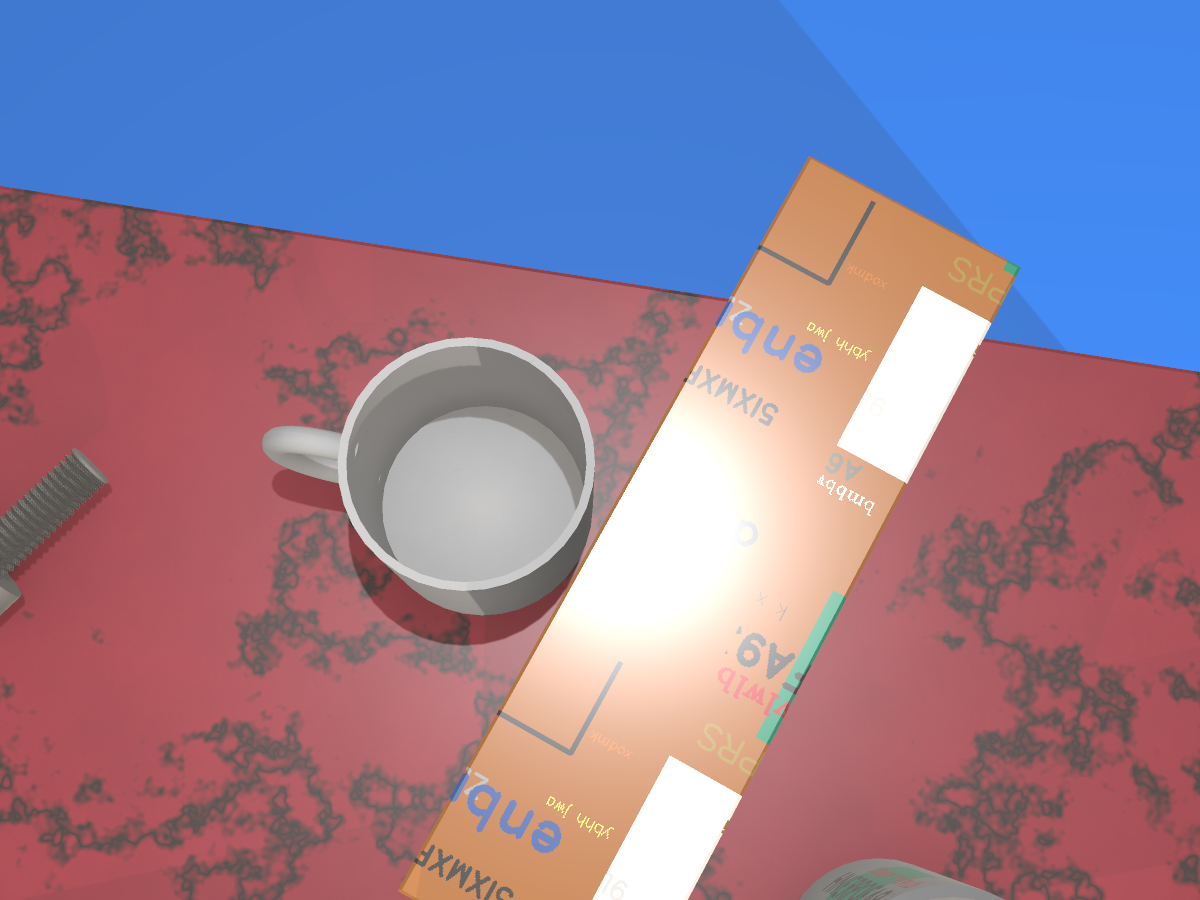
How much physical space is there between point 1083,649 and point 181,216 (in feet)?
1.37

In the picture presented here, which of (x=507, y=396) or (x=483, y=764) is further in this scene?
(x=507, y=396)

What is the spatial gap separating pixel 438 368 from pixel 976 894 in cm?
26.1

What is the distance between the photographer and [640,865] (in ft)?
1.18

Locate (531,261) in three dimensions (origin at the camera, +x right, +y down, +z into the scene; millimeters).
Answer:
(-58, -160, 1369)

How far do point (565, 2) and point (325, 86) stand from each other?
0.730ft

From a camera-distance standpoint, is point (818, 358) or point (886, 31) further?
point (886, 31)

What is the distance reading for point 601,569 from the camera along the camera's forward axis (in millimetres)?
372

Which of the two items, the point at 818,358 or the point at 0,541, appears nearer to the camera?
the point at 818,358

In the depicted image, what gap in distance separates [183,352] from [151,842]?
0.657ft

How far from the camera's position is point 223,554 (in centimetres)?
66.0

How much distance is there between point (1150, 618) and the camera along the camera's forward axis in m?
0.66

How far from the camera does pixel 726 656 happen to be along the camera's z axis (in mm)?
368

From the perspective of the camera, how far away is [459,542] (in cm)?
65.8

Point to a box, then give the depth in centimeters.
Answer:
[721,559], 37.2 centimeters

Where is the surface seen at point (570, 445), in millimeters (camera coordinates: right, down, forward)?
(-12, -2, 647)

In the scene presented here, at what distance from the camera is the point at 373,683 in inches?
25.66

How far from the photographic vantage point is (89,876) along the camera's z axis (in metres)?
0.64
